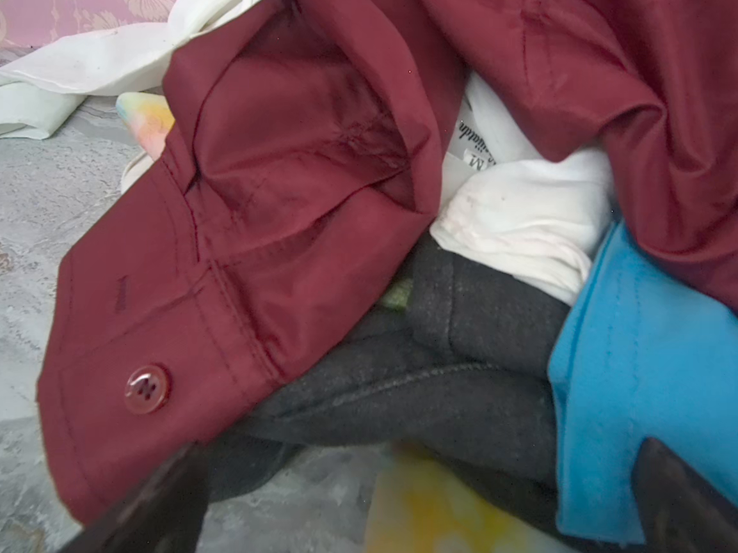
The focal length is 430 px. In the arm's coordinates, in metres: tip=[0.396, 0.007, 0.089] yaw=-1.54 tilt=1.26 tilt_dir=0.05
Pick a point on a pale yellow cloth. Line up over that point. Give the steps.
Pale yellow cloth: at (450, 541)
Where the gripper would land: (420, 519)
Error right in the image ≈ 0.008 m
Error up in the image ≈ -0.005 m
Image right, in the arm's axes = (cos(yaw), sin(yaw)) = (cos(-1.54), sin(-1.54)) = (0.031, -1.000)
Image up, in the arm's axes = (-sin(yaw), cos(yaw)) = (1.000, 0.031)
Move = error right × image right + error up × image up = 0.008 × (0.031, -1.000) + (-0.005) × (1.000, 0.031) = (-0.005, -0.008) m
Target = tip + move = (0.396, 0.007) + (-0.005, -0.008) = (0.391, -0.001) m
Length of the move = √((-0.005)² + (-0.008)²) = 0.009 m
Lined up before moving (within 0.02 m)? 0.009 < 0.02, so yes
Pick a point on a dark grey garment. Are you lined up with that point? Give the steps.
Dark grey garment: at (431, 388)
Where the gripper would land: (420, 519)
Error right in the image ≈ 0.005 m
Error up in the image ≈ 0.022 m
Image right, in the arm's axes = (cos(yaw), sin(yaw)) = (cos(-1.54), sin(-1.54)) = (0.031, -1.000)
Image up, in the arm's axes = (-sin(yaw), cos(yaw)) = (1.000, 0.031)
Move = error right × image right + error up × image up = 0.005 × (0.031, -1.000) + 0.022 × (1.000, 0.031) = (0.022, -0.004) m
Target = tip + move = (0.396, 0.007) + (0.022, -0.004) = (0.418, 0.003) m
Length of the move = √(0.022² + (-0.004)²) = 0.022 m
Lined up (within 0.02 m)? 0.022 ≥ 0.02, so no
